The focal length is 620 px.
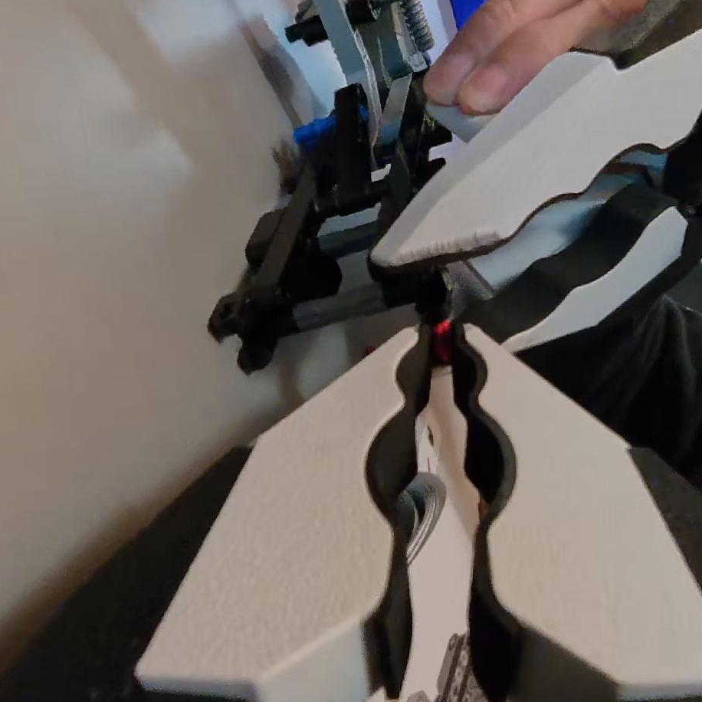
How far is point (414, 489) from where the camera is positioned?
0.195 meters

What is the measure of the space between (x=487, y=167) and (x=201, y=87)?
93mm

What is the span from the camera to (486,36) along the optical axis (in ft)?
0.514

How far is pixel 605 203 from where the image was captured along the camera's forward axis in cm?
17.3

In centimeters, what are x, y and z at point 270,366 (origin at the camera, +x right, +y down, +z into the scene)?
(-2.0, 0.5, 17.2)

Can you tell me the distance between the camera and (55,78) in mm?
136

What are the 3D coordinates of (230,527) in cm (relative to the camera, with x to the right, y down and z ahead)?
(-1.5, 2.4, 8.4)

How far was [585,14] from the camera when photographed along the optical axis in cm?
15.6

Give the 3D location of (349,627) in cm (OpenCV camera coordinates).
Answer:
(0.0, 3.1, 6.8)

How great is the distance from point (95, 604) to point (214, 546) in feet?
0.047

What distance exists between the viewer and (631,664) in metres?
0.060

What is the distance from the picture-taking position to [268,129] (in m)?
0.213

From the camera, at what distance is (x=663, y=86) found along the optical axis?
139mm

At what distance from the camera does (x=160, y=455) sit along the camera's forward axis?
128 mm
